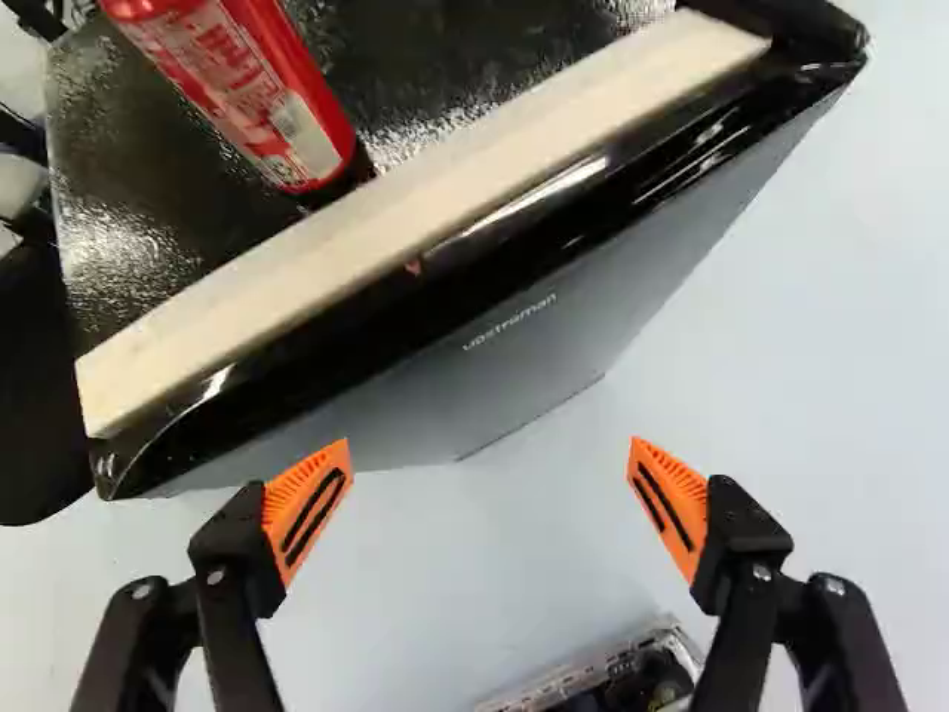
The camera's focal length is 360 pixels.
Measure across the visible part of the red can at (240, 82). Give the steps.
True size: about 5.4 cm
Opposite edges: (207, 115), (293, 30)
Size in pixels = sqrt((293 - 207)^2 + (115 - 30)^2) = 121 px
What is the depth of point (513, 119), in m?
0.193
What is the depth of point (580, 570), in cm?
86.2
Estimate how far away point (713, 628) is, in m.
0.802
